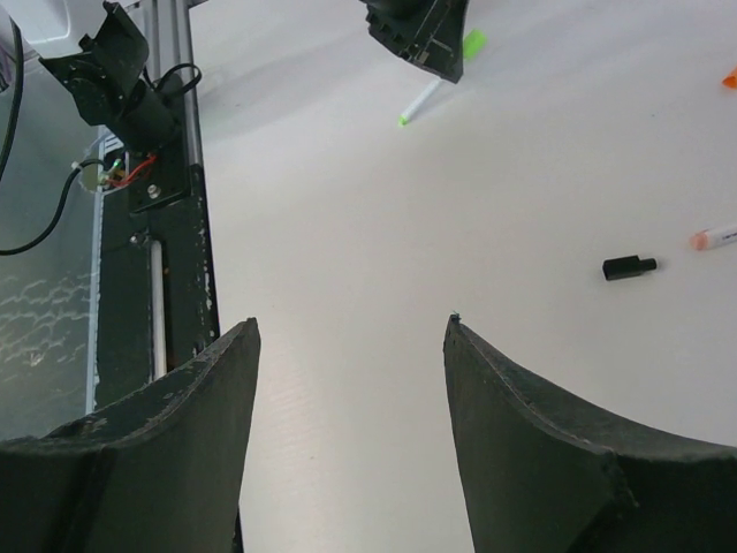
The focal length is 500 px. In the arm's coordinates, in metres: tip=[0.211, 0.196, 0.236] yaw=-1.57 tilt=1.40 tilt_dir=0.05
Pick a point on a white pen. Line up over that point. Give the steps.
White pen: at (717, 236)
Spot straight below the gripper: (440, 451)
Offset right in the picture ≈ 0.208 m
Offset up in the picture ≈ 0.133 m
Picture right, in the arm's axes = (cos(yaw), sin(yaw)) = (cos(-1.57), sin(-1.57)) = (0.001, -1.000)
Picture up, in the arm's axes = (-sin(yaw), cos(yaw)) = (1.000, 0.001)
Move = offset right * picture right + offset up * picture up = 0.208 * (0.001, -1.000) + 0.133 * (1.000, 0.001) = (0.133, -0.208) m
New position = tip + move = (0.211, 0.196) + (0.133, -0.208) = (0.344, -0.012) m
Distance to move = sqrt(0.133^2 + (-0.208)^2) = 0.247 m
Lined up already (within 0.02 m)? 0.247 >= 0.02, so no
